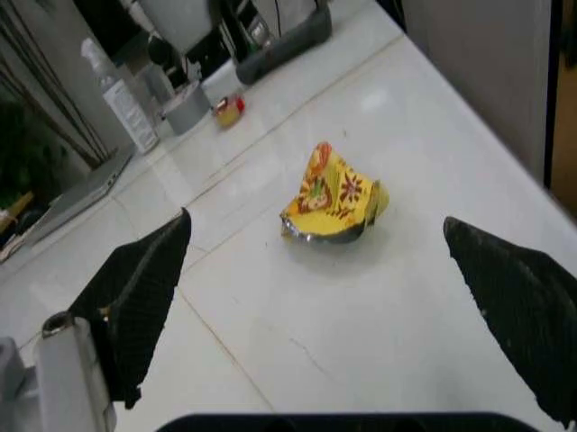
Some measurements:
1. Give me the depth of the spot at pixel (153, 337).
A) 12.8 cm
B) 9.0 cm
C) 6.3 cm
B)
